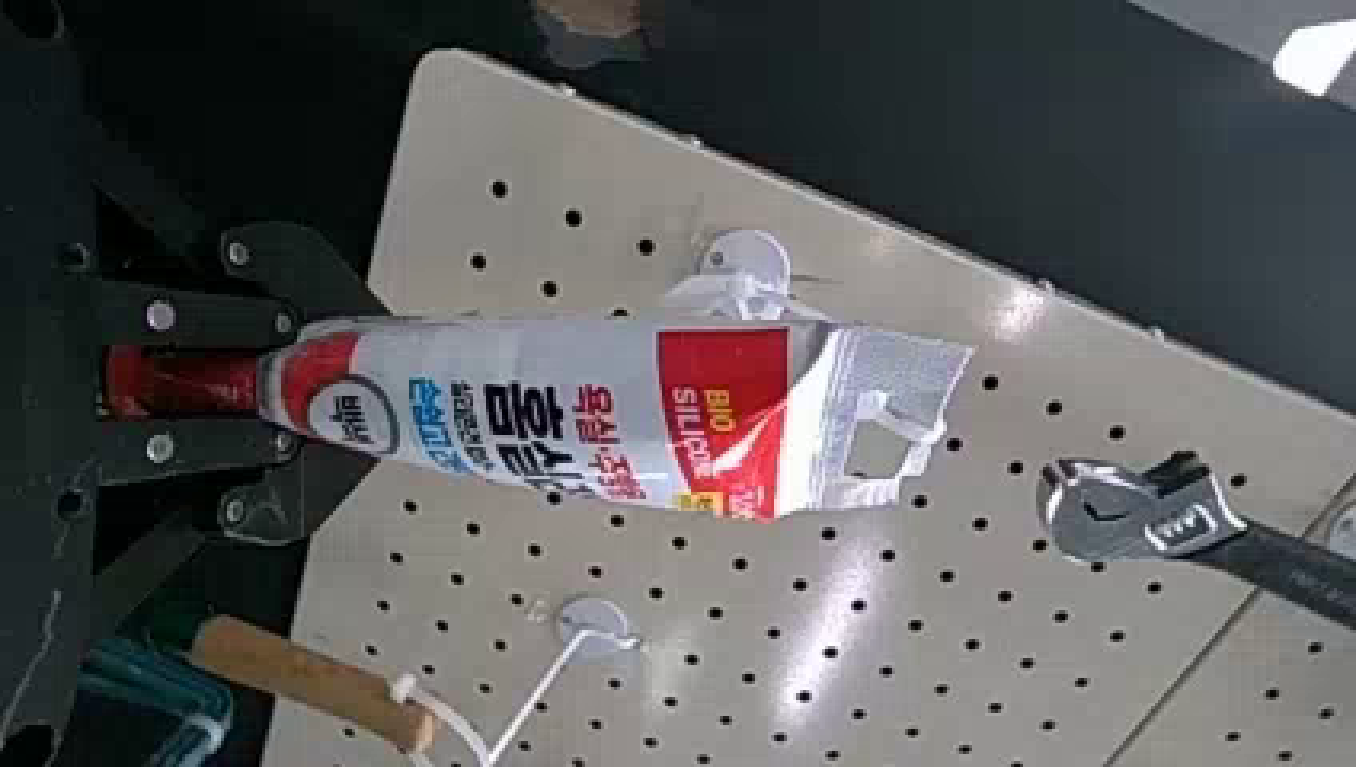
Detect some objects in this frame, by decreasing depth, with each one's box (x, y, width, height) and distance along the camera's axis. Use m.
- white pegboard: [1116, 594, 240, 173]; 0.316 m
- white pegboard: [294, 51, 1062, 716]; 0.313 m
- wooden handle tool: [189, 617, 249, 137]; 0.239 m
- adjustable wrench: [1039, 454, 317, 176]; 0.187 m

